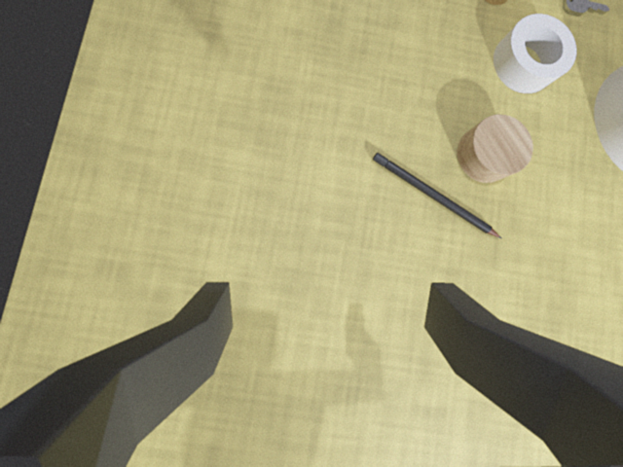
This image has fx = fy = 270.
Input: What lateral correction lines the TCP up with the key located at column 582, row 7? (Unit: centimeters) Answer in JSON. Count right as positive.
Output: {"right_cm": 23.1}
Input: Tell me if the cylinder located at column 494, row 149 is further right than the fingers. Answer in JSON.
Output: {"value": true}
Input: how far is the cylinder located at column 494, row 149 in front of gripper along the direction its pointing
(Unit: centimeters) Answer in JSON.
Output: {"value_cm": 11.0}
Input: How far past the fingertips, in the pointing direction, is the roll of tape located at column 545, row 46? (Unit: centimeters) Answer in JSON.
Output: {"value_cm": 16.1}
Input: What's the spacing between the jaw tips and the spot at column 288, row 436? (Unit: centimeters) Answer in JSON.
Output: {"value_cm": 13.8}
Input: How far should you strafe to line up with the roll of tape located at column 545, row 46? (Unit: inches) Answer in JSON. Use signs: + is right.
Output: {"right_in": 7.4}
